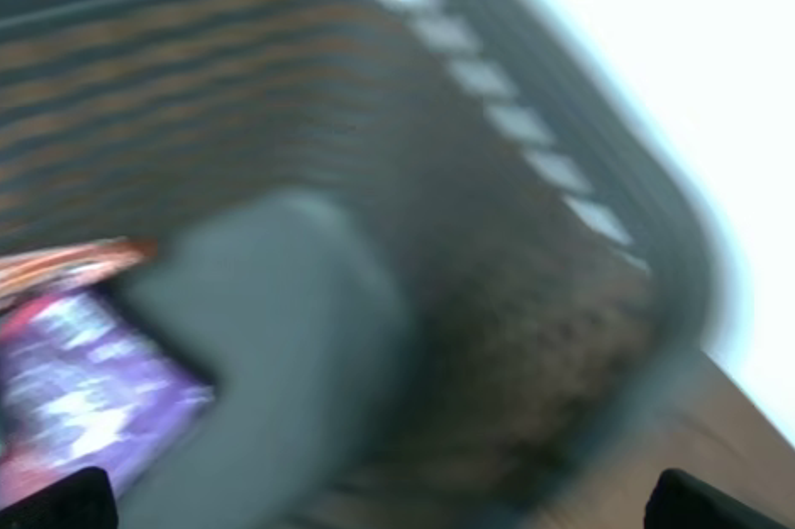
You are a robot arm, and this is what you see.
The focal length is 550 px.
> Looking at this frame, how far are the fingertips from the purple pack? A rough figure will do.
11 inches
